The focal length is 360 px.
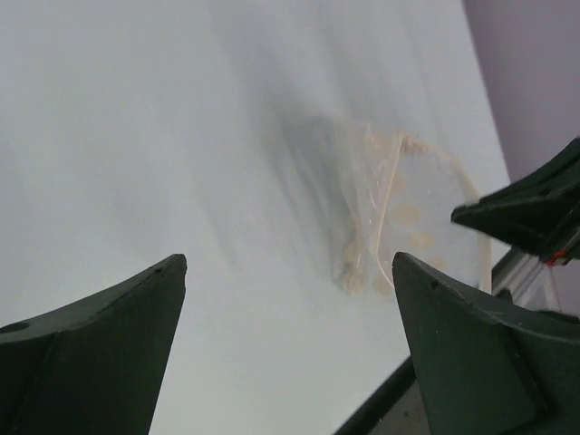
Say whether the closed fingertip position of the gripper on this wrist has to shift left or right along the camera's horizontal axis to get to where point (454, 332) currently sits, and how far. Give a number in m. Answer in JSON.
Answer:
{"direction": "right", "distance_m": 0.045}

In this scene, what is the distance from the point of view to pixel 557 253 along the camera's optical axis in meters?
0.312

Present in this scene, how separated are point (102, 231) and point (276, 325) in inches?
8.52

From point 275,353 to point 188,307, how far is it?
0.401 feet

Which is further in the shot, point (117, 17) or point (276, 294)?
point (276, 294)

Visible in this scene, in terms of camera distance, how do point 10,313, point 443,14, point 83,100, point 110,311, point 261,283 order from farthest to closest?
point 443,14 > point 261,283 > point 83,100 > point 10,313 > point 110,311

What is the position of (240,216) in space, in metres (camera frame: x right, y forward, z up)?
(-0.060, 0.403, 0.005)

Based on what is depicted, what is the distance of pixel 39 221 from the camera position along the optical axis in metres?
0.299

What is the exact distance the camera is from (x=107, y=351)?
0.282ft

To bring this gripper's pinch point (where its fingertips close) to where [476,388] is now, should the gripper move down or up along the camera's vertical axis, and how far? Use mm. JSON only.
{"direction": "down", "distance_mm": 22}

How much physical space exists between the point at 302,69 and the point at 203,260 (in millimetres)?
277

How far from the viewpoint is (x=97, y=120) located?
1.074 feet

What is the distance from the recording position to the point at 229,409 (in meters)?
0.383

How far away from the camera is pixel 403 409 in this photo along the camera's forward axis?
0.531 meters

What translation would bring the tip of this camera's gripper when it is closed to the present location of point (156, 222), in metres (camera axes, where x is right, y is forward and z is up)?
(-0.134, 0.203, 0.016)

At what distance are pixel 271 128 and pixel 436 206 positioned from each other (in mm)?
332

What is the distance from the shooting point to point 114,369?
0.090 meters

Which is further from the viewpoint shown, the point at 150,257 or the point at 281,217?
the point at 281,217

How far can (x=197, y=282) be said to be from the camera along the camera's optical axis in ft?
1.217

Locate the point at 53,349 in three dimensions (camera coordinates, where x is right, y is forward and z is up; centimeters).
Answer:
(-4.6, 6.7, -2.5)

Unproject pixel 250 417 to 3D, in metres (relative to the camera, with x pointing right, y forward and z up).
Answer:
(-0.048, 0.396, -0.222)

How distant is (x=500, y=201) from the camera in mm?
327

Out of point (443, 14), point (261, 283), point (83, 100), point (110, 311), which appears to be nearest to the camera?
point (110, 311)

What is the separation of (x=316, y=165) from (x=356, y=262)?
0.146 metres

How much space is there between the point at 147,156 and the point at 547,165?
375mm

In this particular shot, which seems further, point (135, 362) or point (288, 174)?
point (288, 174)

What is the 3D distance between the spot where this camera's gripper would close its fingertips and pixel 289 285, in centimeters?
29.1
